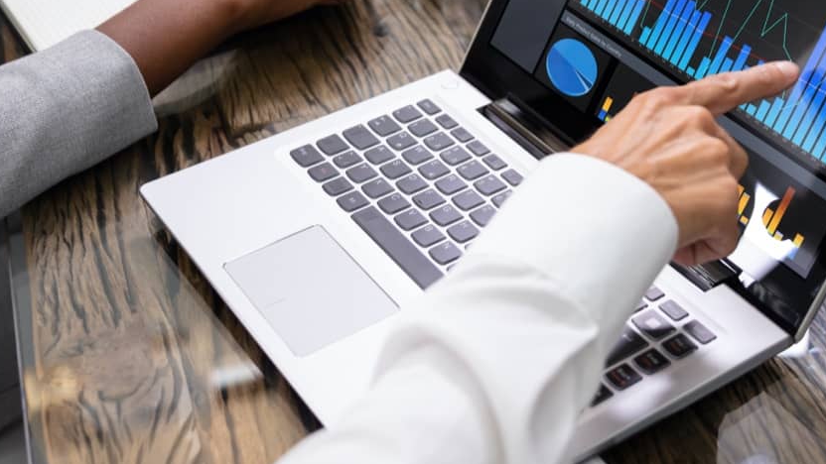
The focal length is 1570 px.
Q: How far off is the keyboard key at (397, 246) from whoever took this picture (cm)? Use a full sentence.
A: The keyboard key at (397, 246) has a depth from the camera of 98.9 centimetres.
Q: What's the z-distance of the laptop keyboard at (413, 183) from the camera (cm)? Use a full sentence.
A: Along the camera's viewing axis, the laptop keyboard at (413, 183) is 102.8 centimetres out.
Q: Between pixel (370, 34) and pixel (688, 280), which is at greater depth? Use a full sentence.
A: Depth comparison of pixel (370, 34) and pixel (688, 280): the farther is pixel (370, 34).
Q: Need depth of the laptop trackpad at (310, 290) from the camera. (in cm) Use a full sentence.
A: In camera coordinates, the laptop trackpad at (310, 290) has a depth of 96.7 centimetres.
